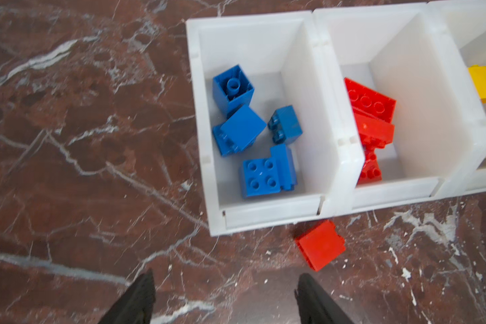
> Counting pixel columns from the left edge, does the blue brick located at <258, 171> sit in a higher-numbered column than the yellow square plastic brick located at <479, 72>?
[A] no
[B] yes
[A]
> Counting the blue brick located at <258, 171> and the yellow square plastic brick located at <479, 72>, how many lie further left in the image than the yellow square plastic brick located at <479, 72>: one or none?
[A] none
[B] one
[B]
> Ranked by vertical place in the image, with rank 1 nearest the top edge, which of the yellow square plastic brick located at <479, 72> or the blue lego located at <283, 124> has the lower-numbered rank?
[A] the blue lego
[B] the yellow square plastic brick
[B]
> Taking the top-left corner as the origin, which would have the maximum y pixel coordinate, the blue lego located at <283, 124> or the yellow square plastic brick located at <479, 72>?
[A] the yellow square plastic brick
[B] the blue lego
[B]
